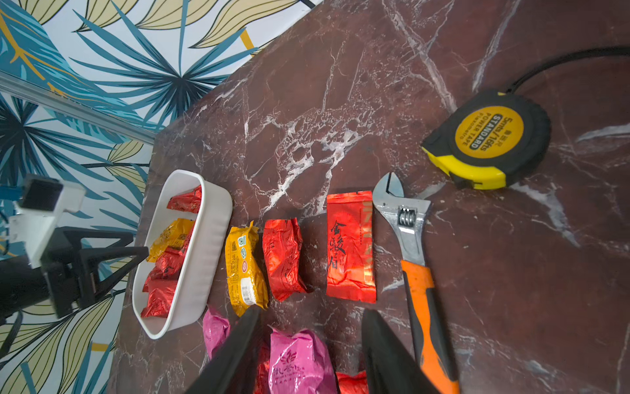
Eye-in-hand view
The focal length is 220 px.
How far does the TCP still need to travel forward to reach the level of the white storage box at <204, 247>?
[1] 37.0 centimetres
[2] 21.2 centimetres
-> 2
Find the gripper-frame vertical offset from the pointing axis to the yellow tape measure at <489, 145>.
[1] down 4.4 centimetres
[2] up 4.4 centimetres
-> 2
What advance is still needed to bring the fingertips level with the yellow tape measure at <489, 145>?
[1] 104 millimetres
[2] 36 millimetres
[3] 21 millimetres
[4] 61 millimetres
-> 1
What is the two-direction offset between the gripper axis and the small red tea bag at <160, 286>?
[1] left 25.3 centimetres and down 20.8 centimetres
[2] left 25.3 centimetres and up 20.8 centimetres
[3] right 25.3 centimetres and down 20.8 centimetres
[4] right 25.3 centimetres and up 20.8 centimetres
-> 1
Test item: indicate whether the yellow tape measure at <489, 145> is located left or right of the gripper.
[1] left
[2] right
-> 2
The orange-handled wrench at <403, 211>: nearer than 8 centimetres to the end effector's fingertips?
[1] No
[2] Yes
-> 1
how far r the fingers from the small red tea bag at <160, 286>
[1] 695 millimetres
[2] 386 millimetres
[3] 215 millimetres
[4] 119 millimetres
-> 2
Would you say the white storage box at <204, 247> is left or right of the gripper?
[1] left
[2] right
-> 1
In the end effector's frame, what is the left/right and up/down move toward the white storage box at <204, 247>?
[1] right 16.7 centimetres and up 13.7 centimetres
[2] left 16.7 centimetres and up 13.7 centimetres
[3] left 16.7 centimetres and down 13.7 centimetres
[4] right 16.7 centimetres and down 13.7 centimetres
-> 3
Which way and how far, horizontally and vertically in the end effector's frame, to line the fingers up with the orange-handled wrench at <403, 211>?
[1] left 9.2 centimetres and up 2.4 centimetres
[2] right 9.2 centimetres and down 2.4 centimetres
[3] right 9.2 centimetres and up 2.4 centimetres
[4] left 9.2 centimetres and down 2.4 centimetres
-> 2
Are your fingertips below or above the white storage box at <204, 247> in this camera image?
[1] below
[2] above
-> 1
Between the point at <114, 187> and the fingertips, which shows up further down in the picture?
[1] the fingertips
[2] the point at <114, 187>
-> 1
